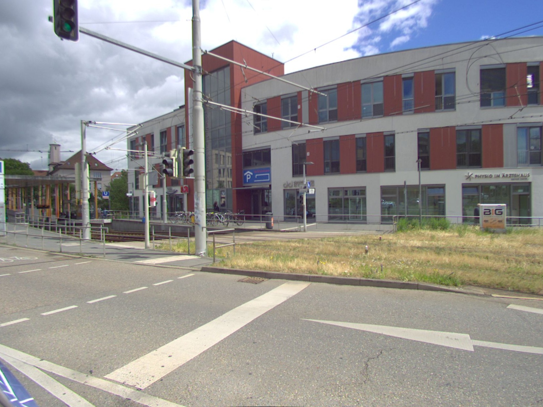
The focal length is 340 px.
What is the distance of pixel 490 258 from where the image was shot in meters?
9.28

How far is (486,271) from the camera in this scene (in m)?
7.73

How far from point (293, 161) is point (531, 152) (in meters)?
16.6

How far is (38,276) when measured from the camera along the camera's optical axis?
25.7ft

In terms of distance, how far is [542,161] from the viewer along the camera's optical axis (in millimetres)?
22893

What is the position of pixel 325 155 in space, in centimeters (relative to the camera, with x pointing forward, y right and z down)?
(2693, 434, -370)

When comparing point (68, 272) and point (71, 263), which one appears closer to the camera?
point (68, 272)

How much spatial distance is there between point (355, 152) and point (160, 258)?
751 inches

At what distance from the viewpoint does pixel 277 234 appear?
64.4 ft

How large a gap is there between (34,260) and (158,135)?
33.5 m

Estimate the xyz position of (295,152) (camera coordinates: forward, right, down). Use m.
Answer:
(28.41, 1.97, -4.18)

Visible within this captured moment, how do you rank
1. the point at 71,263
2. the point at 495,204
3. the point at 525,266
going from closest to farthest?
1. the point at 525,266
2. the point at 71,263
3. the point at 495,204

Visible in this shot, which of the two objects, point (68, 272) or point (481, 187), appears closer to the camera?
point (68, 272)

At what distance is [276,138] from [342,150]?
6129mm

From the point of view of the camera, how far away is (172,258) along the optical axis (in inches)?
406

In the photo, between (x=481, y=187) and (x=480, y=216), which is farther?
(x=481, y=187)

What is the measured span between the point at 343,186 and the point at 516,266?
61.1 feet

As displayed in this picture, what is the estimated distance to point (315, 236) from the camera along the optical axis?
1768 centimetres

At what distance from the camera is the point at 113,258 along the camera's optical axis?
1075 centimetres

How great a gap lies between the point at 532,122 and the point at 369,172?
428 inches

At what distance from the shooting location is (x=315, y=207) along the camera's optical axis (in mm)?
27275

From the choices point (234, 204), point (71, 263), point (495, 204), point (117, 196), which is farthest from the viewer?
point (117, 196)

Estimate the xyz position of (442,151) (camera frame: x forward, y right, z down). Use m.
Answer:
(23.83, 11.97, -3.58)
